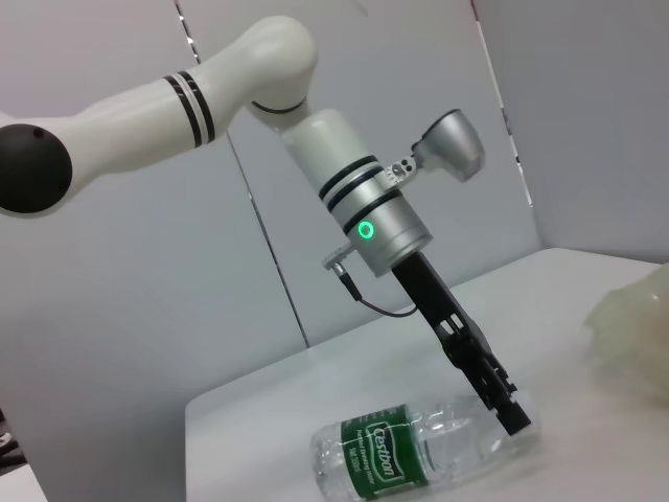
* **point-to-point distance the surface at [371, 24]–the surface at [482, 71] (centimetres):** 18.0
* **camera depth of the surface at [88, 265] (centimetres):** 83.8
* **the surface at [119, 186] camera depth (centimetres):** 83.5
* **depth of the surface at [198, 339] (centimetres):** 88.7
